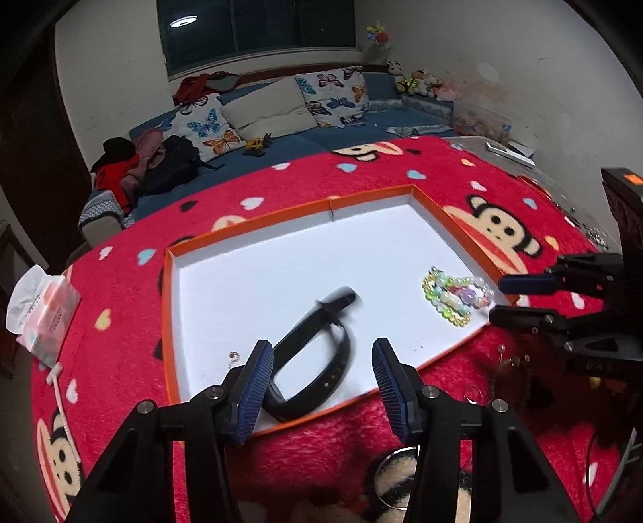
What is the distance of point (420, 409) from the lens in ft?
0.23

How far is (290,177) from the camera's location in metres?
0.35

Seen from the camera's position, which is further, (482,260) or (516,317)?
(482,260)

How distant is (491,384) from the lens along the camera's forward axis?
15.9 centimetres

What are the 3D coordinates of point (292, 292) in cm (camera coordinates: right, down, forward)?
(-2.7, 1.1, 22.1)

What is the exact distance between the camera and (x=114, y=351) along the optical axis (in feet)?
0.61

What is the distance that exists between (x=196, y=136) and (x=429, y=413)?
65.50 inches

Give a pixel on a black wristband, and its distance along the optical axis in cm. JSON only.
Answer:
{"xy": [318, 354], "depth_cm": 18.5}

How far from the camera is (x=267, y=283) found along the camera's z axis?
22.8 cm

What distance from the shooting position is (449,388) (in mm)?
163

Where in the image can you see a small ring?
[234, 355]

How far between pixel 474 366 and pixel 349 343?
112 mm

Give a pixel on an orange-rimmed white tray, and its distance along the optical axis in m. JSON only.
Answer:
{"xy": [289, 213], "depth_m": 0.255}

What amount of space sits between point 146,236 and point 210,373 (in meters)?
0.25

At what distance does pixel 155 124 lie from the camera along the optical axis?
1082 mm

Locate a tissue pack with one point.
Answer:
[44,314]

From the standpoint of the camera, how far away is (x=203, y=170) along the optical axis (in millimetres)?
1151

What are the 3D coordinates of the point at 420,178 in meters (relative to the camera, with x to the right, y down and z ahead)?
(0.157, -0.162, 0.348)

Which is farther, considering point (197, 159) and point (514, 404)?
point (197, 159)

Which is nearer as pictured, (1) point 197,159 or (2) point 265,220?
(2) point 265,220
